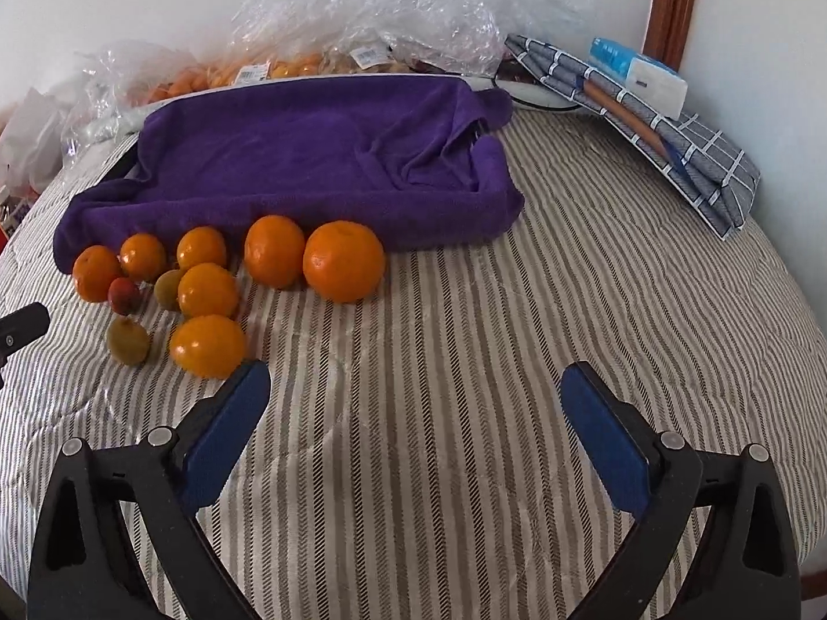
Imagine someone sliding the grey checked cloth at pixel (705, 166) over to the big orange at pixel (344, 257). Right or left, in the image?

Left.

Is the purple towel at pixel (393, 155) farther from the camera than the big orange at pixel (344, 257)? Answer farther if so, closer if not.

Farther.

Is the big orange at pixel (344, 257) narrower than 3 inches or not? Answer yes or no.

Yes.

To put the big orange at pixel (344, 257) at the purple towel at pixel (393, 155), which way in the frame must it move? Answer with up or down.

Up.

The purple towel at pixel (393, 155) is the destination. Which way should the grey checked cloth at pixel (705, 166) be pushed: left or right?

Left.

